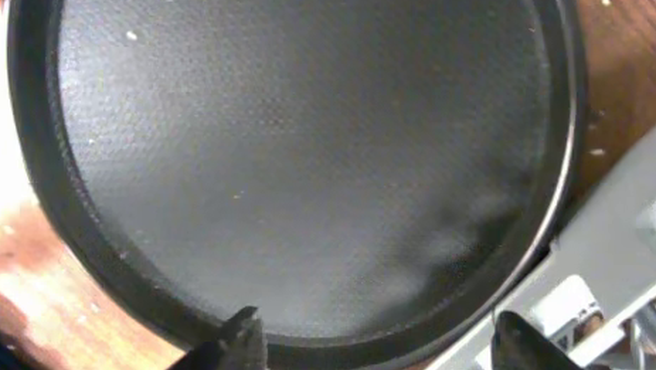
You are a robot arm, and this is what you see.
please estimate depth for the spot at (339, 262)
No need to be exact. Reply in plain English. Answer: The spot at (339, 262) sits about 0.31 metres away.
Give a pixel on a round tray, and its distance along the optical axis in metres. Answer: (305, 124), 0.29 metres
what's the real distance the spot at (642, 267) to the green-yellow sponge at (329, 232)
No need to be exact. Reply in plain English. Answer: I don't see a green-yellow sponge.
